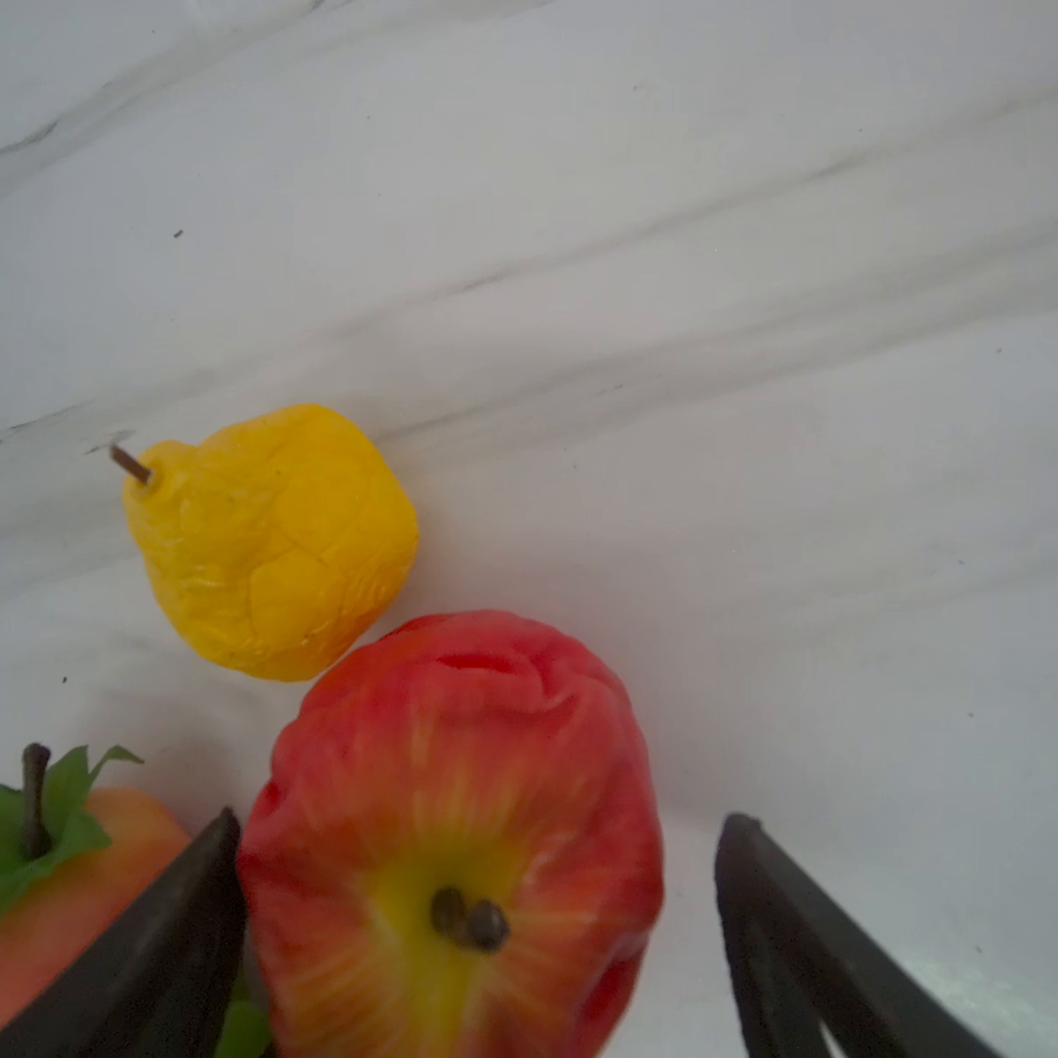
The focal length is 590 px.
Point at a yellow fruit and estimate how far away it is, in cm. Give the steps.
Pixel: (272, 540)
Edges: (154, 592), (406, 495)
Size in pixels = sqrt((406 - 154)^2 + (592 - 495)^2) = 270 px
Actual size: about 5.1 cm
Depth = focal length * actual size / size in pixels = 590 * 5.1 / 270 = 11.1 cm
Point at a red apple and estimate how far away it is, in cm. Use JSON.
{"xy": [449, 804], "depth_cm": 7.6}
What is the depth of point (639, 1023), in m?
0.124
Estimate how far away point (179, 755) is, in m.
0.154
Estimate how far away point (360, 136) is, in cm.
16.8
